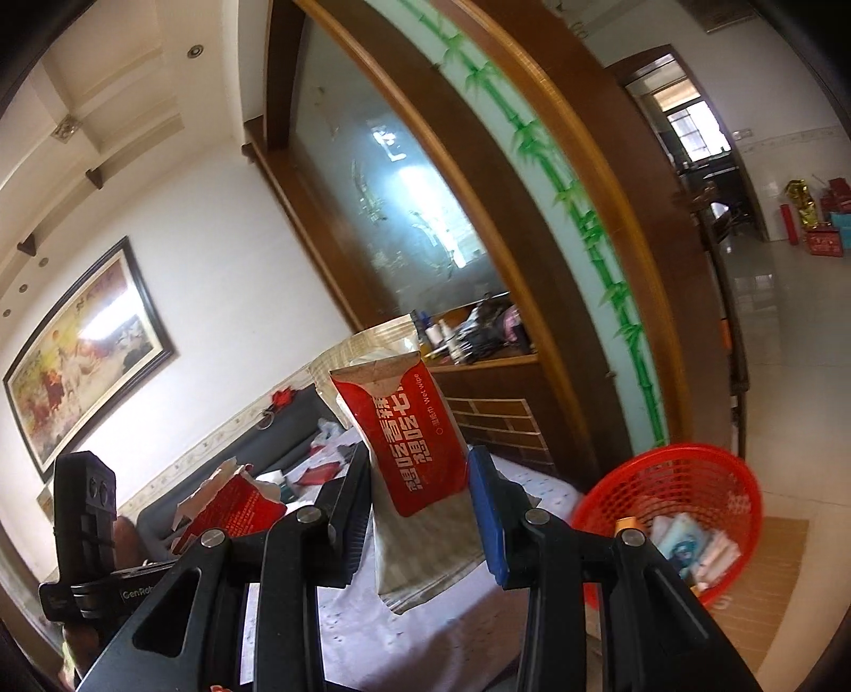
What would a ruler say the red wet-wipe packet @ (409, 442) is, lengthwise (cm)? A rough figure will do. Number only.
6
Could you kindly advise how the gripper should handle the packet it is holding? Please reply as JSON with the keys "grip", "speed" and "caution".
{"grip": "gentle but secure", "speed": "slow and steady", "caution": "avoid squeezing hard enough to crush or tear the packet"}
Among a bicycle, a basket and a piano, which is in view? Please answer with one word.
Basket
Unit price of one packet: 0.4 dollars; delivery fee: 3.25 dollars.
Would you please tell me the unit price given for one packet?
The unit price given for one packet is 0.4 dollars.
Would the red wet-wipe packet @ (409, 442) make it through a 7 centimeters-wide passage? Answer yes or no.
Yes.
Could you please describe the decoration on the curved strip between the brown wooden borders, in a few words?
Green bamboo stalks with leaves
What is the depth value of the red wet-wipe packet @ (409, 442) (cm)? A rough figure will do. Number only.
12
